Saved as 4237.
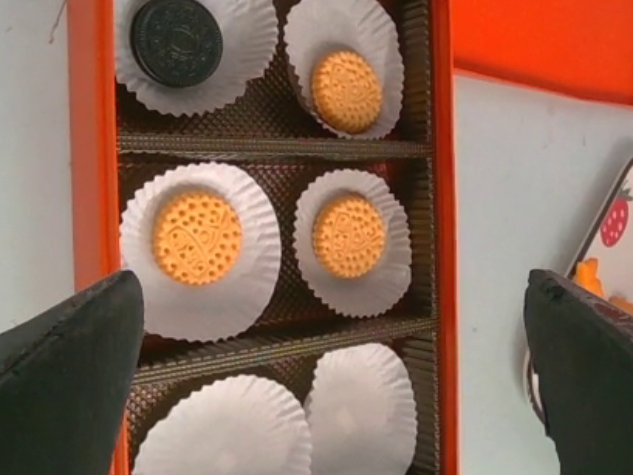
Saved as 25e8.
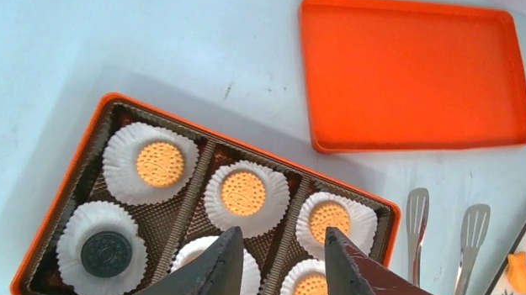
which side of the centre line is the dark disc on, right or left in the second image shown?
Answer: left
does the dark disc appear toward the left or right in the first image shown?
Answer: left
